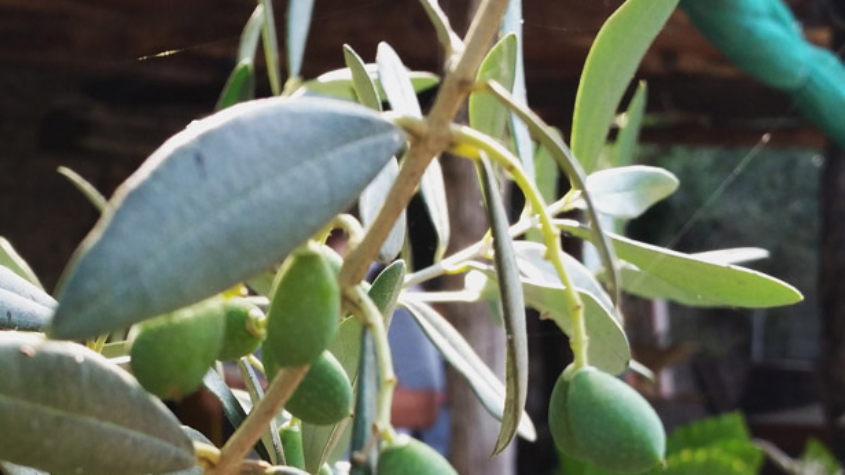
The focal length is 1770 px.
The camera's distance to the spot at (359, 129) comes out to 25.1 cm.
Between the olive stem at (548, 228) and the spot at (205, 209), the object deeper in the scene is the olive stem at (548, 228).
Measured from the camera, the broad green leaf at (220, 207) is 23.6 cm away.
